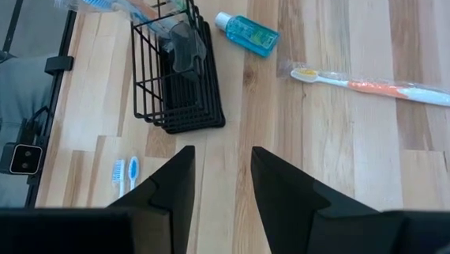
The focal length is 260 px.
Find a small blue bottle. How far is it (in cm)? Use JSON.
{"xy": [249, 33], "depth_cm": 33.9}
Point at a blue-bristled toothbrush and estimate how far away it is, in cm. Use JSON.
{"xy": [118, 167], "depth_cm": 36.0}
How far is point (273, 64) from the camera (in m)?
0.340
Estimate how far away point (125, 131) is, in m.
0.385
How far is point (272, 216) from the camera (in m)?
0.080
